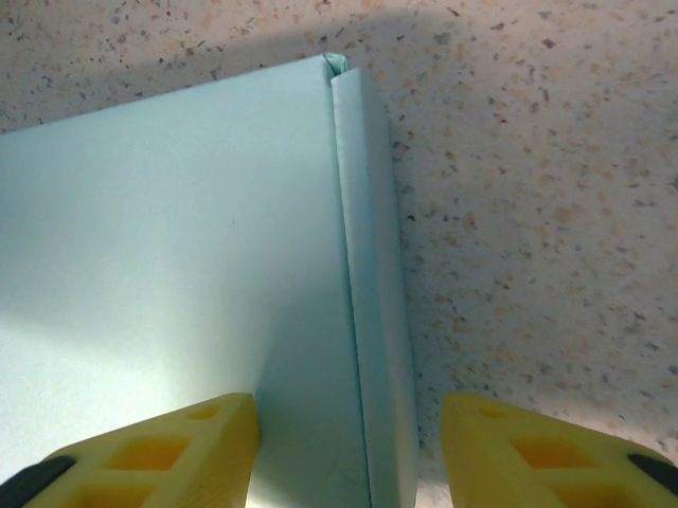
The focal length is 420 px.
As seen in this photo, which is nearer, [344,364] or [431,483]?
[344,364]

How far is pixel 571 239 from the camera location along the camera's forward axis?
0.11 m

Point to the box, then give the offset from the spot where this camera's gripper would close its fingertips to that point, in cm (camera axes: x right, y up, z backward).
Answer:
(181, 243), offset (-3.8, 3.8, -0.2)

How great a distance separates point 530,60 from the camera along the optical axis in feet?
0.36

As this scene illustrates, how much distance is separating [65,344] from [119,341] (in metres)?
0.02

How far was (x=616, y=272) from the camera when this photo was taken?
0.11 metres

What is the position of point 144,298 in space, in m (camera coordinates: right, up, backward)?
(-0.047, -0.010, -0.099)

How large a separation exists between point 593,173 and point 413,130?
0.05 metres

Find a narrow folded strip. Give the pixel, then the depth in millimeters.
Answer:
[371, 297], 83 millimeters

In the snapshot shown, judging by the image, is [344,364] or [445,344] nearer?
[344,364]

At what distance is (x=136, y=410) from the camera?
0.10 m

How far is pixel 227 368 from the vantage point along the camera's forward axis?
9.3 cm

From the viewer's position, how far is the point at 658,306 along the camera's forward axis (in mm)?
105

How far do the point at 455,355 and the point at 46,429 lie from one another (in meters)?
0.11

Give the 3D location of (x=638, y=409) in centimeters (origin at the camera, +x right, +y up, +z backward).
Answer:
(7.8, -4.0, -10.8)

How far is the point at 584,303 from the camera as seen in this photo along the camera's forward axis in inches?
4.34

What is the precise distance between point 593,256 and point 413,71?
71 mm

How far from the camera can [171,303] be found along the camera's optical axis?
9.7cm
